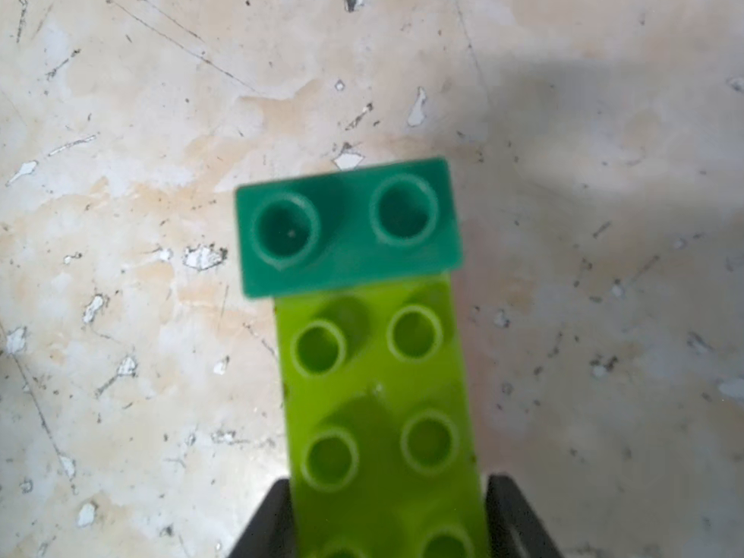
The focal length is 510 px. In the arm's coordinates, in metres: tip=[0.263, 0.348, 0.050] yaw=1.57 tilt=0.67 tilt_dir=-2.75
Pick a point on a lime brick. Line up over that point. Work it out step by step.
Lime brick: pixel (383, 441)
Where the gripper would land: (379, 504)
Error right in the image ~ 0.004 m
Error up in the image ~ 0.014 m
Image right, in the arm's axes = (cos(yaw), sin(yaw)) = (cos(1.57), sin(1.57)) = (0.001, 1.000)
Image up, in the arm's axes = (-sin(yaw), cos(yaw)) = (-1.000, 0.001)
Move = error right * image right + error up * image up = 0.004 * (0.001, 1.000) + 0.014 * (-1.000, 0.001) = (-0.014, 0.004) m
New position = tip + move = (0.263, 0.348) + (-0.014, 0.004) = (0.249, 0.352) m
Distance to move = sqrt((-0.014)**2 + 0.004**2) = 0.015 m
Lined up to begin with (within 0.02 m)? 0.015 < 0.02, so yes
